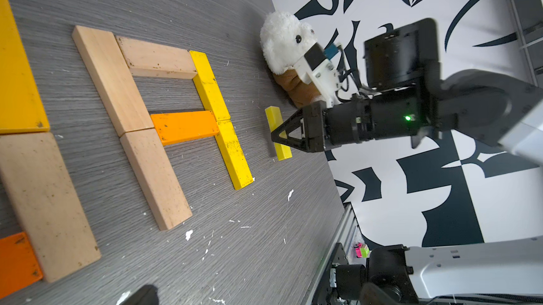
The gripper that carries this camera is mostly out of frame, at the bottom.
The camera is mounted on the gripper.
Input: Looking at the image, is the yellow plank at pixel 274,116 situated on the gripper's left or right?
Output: right
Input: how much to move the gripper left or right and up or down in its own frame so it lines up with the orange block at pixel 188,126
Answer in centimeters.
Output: left: 7.4, then up: 2.9
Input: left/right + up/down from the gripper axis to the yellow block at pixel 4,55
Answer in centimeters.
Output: left: 16.0, then up: 9.3
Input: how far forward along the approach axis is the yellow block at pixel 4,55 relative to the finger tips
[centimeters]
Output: 9.2
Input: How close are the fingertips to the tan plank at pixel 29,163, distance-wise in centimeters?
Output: 15.8
